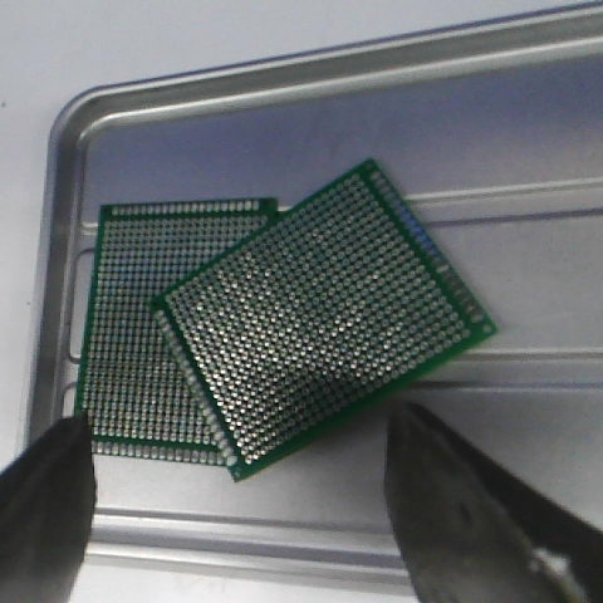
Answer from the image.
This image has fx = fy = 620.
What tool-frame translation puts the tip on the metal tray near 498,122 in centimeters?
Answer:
right by 7.4cm, up by 5.2cm, forward by 8.6cm
